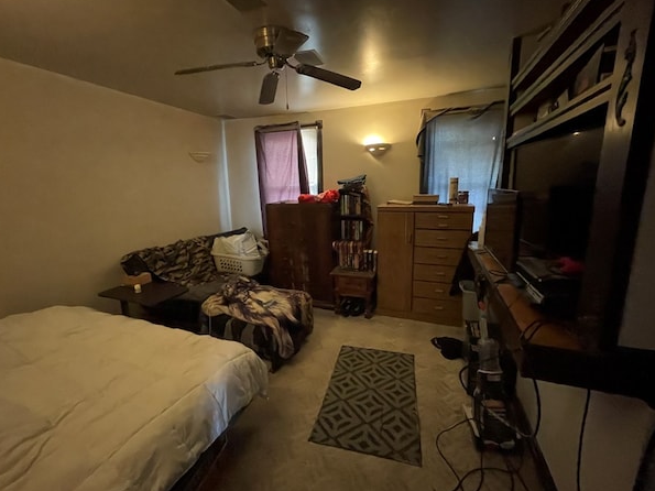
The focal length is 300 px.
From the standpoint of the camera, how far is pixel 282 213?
11.2 feet

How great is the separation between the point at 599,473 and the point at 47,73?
155 inches

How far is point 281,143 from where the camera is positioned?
3827 millimetres

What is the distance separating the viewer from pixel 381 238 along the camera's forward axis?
3.09 meters

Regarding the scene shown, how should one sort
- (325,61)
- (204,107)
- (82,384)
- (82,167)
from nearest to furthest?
(82,384), (325,61), (82,167), (204,107)

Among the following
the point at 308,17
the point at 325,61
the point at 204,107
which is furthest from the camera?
the point at 204,107

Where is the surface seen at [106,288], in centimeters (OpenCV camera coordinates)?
(-207, 40, 276)

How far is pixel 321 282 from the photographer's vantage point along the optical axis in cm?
344

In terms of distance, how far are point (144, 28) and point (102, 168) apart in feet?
5.05

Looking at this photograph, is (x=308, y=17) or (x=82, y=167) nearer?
(x=308, y=17)

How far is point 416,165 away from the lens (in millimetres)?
3453

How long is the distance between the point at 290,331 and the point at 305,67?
192cm

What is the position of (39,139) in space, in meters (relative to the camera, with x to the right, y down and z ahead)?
(-2.24, -0.83, 2.25)

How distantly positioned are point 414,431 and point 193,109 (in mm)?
3846

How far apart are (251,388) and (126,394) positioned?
1.86ft

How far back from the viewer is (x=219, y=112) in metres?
3.69

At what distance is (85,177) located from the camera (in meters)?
2.56

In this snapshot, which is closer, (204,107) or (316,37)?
(316,37)

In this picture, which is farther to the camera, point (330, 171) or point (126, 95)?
point (330, 171)

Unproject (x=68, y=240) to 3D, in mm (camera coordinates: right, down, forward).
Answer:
(-2186, -44, 2477)

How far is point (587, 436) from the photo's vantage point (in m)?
1.09

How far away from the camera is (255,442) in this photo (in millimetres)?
1709

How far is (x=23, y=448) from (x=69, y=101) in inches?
104
